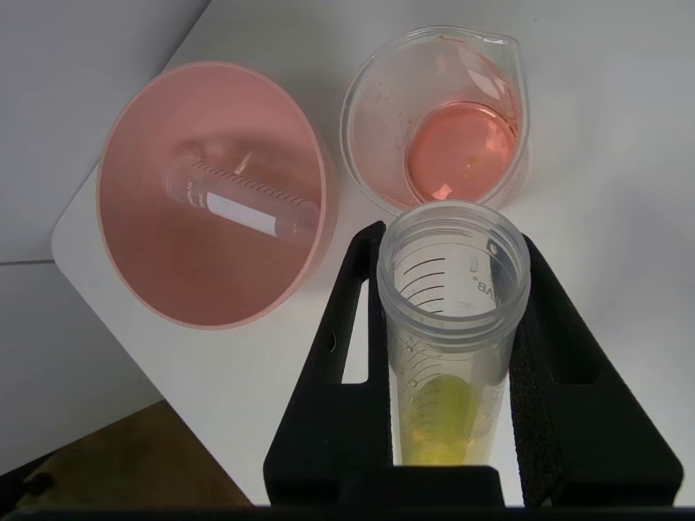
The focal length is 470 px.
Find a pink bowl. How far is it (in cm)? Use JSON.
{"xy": [210, 272], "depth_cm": 31.6}
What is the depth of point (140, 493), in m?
1.30
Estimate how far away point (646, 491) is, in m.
0.06
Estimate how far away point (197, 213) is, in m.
0.33
